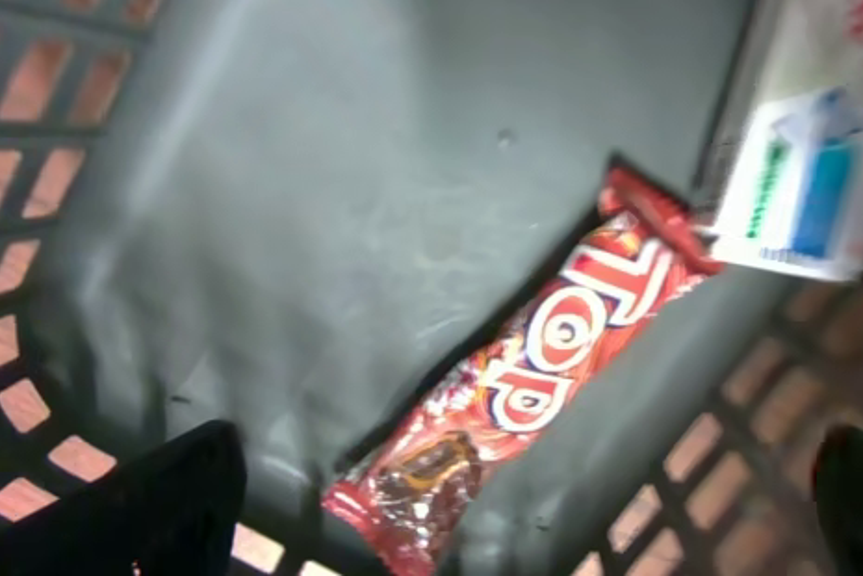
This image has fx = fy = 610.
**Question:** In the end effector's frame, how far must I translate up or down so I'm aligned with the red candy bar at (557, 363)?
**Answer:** 5.8 centimetres down.

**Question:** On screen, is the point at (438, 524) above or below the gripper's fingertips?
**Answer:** Below.

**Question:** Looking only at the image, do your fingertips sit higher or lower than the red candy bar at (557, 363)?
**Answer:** Lower.

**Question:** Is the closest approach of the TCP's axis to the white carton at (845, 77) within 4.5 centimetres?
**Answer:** No.

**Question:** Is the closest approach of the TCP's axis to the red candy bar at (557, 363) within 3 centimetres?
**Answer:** No.

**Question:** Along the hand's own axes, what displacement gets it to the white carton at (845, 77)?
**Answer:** 9.7 centimetres right, 3.8 centimetres up and 11.3 centimetres forward.

